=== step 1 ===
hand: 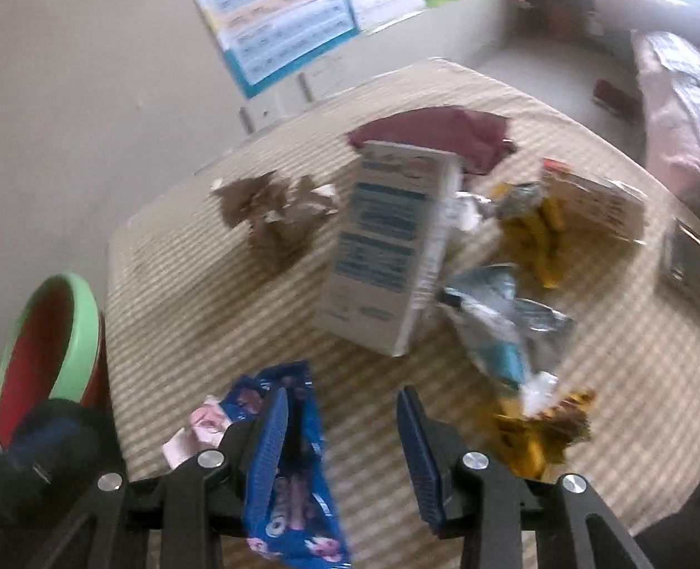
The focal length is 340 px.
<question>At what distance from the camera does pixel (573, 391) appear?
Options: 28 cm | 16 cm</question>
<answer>16 cm</answer>
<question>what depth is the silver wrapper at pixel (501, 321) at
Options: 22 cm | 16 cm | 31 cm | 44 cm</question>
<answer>16 cm</answer>
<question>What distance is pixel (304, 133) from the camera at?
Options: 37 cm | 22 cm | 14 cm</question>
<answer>37 cm</answer>
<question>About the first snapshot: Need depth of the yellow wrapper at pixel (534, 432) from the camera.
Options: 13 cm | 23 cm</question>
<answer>13 cm</answer>
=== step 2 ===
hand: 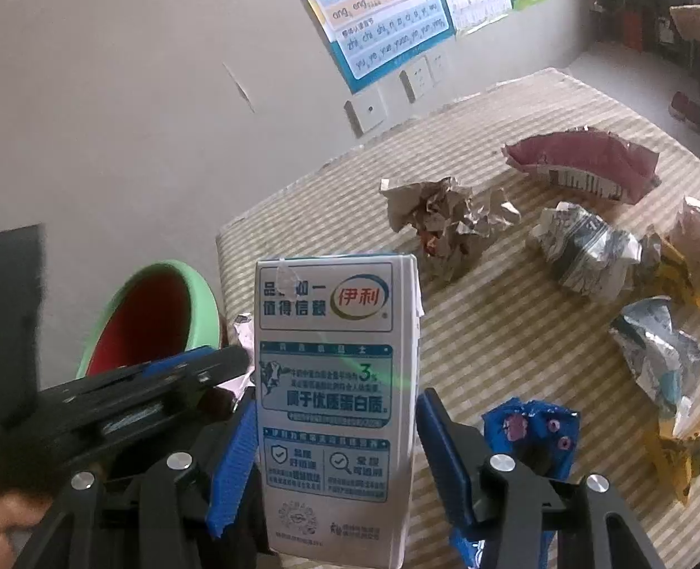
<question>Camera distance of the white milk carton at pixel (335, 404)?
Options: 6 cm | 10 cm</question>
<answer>10 cm</answer>
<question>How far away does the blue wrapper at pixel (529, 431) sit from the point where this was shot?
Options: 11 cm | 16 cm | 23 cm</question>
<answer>16 cm</answer>
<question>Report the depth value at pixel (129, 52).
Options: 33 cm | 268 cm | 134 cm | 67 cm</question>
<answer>33 cm</answer>
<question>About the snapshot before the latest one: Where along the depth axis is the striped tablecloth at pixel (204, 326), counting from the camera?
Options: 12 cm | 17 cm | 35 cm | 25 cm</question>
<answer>25 cm</answer>
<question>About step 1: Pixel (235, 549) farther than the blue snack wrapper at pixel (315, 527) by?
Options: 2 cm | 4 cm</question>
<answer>2 cm</answer>
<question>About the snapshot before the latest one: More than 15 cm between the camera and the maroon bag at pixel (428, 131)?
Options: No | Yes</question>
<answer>Yes</answer>
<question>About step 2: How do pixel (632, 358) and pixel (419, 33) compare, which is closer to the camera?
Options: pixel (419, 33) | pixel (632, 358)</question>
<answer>pixel (632, 358)</answer>
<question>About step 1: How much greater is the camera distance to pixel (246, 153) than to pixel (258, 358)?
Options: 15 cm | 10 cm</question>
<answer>15 cm</answer>
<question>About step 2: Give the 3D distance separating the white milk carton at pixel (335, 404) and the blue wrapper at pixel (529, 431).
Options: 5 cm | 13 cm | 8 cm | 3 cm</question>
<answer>13 cm</answer>
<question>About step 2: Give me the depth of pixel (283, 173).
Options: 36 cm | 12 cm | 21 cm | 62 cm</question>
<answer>62 cm</answer>
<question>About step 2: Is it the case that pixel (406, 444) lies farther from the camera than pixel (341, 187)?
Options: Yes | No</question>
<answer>No</answer>
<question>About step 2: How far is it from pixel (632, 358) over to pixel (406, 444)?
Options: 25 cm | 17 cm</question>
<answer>17 cm</answer>
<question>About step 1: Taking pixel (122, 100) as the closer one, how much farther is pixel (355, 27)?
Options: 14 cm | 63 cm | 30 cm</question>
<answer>30 cm</answer>
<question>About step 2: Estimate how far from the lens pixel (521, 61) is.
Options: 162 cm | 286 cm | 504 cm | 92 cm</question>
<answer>92 cm</answer>
